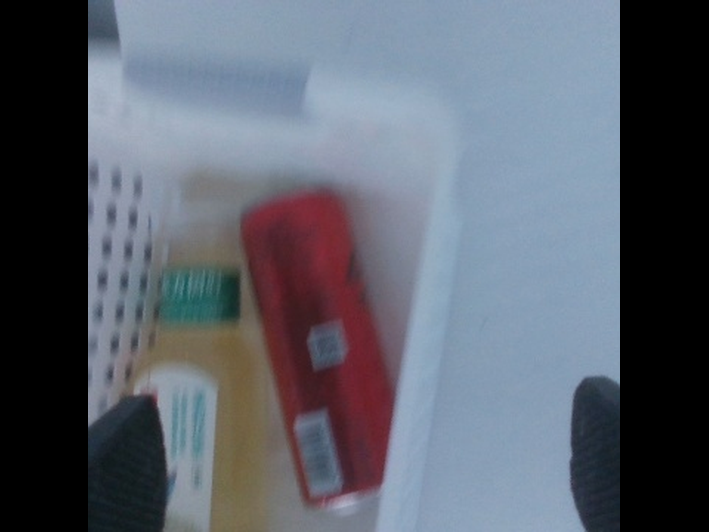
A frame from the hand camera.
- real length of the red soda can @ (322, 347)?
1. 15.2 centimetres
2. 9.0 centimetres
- 1
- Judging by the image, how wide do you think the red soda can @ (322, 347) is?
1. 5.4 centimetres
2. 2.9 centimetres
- 1
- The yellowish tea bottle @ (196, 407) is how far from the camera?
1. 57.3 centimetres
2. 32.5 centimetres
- 2
